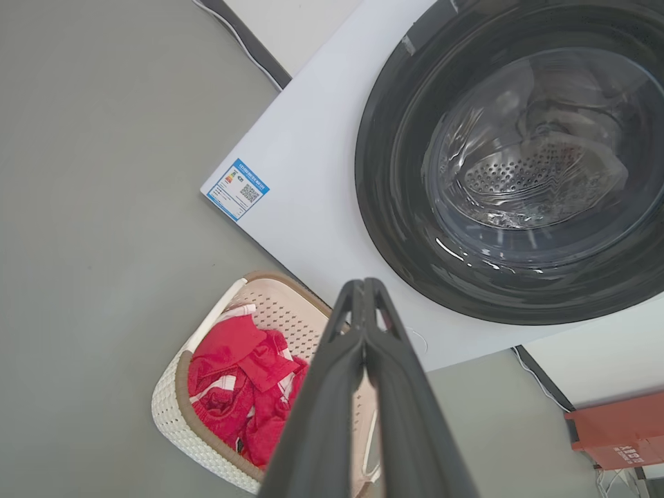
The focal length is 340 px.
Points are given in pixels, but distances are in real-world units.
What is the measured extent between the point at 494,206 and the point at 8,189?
0.686 metres

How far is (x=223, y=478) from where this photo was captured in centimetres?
46.2

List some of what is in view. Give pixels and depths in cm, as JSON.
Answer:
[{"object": "basket", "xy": [203, 429], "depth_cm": 35.7}, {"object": "red-brown box", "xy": [646, 429], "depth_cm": 133.4}]

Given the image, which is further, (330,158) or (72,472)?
(330,158)

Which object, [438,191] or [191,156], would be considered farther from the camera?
[191,156]

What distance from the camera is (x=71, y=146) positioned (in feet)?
1.867

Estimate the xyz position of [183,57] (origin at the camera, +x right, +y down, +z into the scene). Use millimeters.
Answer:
(-349, -454, 864)

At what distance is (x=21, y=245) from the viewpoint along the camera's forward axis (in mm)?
460

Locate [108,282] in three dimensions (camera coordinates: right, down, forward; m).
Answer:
(-0.309, 0.047, 0.506)

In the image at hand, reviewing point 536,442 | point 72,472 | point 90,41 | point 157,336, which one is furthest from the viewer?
point 536,442

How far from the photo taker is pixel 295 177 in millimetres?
574

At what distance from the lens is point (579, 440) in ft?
4.959

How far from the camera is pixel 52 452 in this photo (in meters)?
0.383

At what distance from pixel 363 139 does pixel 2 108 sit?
518 mm

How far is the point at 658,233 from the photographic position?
1.353 ft

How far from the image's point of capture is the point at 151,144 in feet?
2.215

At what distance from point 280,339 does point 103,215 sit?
32.6 cm

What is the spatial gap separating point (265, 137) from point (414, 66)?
0.251 m
